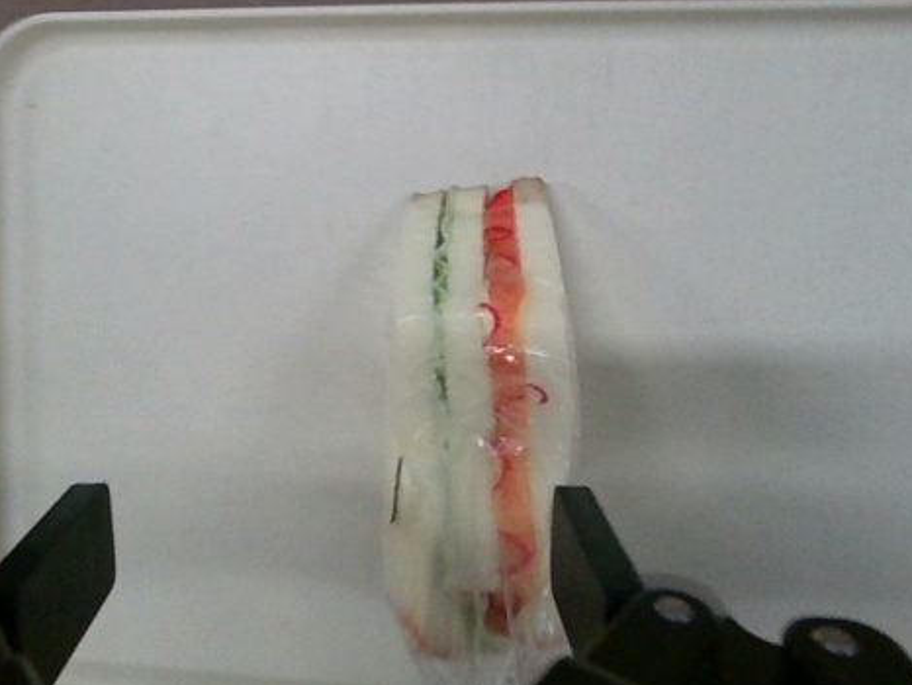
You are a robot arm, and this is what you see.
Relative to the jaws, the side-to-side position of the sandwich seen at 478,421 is 0.03 metres right.
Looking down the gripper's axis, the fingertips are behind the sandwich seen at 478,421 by 0.04 metres.
